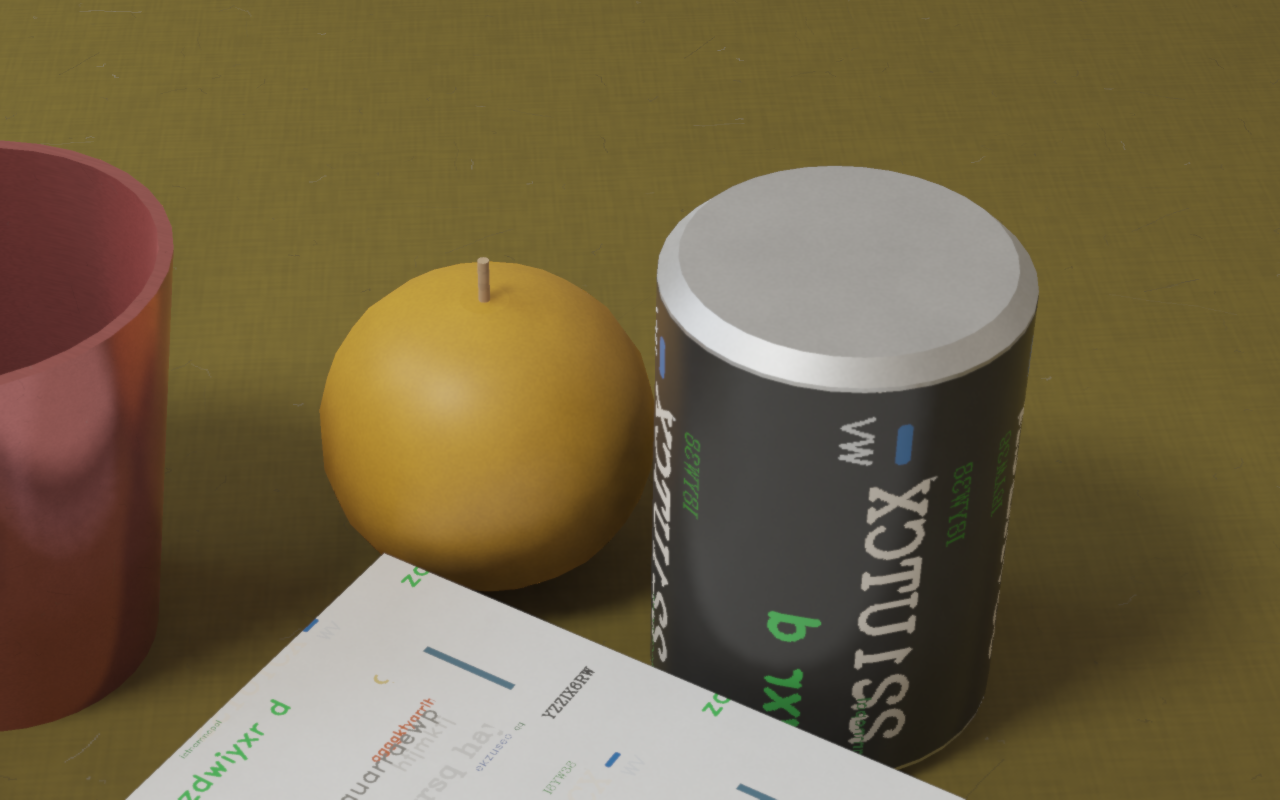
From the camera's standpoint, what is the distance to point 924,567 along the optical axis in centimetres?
48.2

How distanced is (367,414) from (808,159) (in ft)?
0.742

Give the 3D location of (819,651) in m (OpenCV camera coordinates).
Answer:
(0.036, 0.050, 0.491)

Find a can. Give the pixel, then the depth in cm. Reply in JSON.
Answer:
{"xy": [838, 452], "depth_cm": 46.0}

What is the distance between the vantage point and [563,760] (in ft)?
1.587

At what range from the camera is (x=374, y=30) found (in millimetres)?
771

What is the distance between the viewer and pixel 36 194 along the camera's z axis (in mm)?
529

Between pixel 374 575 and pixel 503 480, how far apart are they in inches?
1.38

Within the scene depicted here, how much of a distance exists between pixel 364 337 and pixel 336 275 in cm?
12.9

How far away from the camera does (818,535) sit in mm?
473

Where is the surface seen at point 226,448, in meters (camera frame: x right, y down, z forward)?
(-0.101, 0.012, 0.605)

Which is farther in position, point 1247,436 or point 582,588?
point 1247,436

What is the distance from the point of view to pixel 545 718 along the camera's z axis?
1.617 feet

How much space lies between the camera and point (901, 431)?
18.03 inches

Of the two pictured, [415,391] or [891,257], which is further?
[415,391]

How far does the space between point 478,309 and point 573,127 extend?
0.204m

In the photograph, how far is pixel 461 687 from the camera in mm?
500
